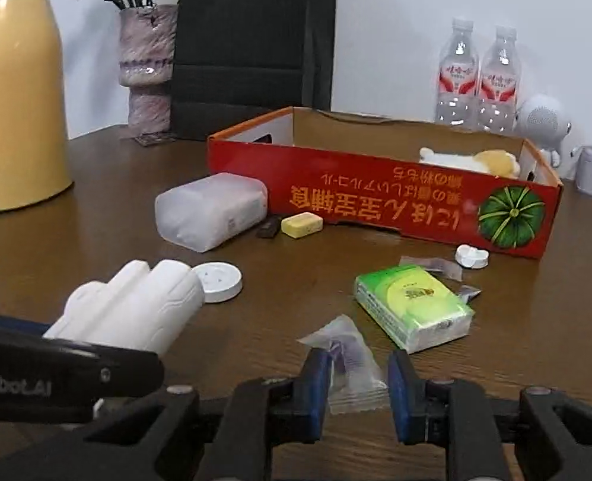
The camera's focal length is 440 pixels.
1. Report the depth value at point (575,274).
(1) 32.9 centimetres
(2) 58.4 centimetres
1
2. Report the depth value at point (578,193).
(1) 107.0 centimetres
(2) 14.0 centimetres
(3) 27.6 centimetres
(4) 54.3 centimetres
4
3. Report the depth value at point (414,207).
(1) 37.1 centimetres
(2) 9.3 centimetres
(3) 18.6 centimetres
1
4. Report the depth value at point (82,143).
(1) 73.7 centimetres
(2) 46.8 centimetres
1
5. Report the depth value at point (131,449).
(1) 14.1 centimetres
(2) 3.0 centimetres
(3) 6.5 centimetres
3
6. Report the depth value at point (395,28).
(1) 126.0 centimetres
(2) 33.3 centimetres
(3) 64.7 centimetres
3
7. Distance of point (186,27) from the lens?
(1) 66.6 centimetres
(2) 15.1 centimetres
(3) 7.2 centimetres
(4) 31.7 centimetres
1
